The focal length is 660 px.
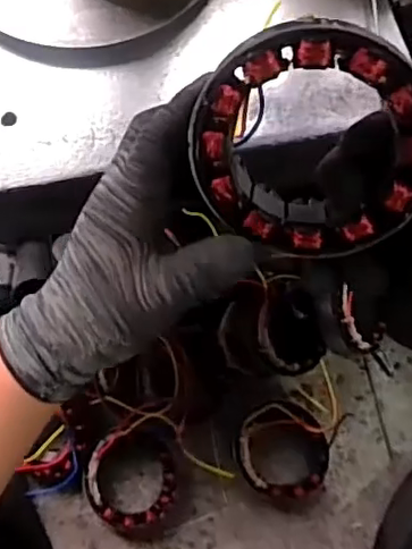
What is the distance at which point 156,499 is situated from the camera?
0.881 m

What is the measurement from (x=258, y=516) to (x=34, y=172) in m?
0.555

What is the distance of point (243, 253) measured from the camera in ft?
1.065

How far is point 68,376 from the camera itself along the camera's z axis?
0.365 m

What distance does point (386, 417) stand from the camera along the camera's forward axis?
3.091ft

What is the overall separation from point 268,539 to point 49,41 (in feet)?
2.124

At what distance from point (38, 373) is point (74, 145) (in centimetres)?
22.7

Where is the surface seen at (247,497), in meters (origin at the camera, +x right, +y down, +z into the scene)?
(0.045, 0.265, 0.891)

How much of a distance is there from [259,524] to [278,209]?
617 mm

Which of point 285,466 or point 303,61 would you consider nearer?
point 303,61

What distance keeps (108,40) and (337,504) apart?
25.51 inches

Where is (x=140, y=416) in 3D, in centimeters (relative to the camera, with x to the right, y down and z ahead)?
(-8.2, 16.4, 82.8)

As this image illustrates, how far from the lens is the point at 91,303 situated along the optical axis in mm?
346

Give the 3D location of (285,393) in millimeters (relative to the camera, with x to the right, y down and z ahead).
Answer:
(98, 146, 924)

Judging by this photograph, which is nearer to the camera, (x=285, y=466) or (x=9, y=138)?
(x=9, y=138)

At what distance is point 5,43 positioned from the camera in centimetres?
54.0

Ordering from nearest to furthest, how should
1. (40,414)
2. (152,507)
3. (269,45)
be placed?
(269,45)
(40,414)
(152,507)

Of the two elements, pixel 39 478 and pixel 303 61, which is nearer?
pixel 303 61

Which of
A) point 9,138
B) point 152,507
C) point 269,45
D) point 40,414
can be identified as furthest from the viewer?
point 152,507

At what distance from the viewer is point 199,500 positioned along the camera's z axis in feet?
2.961

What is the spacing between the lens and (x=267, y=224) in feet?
1.151

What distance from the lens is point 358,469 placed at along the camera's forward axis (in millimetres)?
921

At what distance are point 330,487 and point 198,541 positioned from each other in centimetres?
17.8
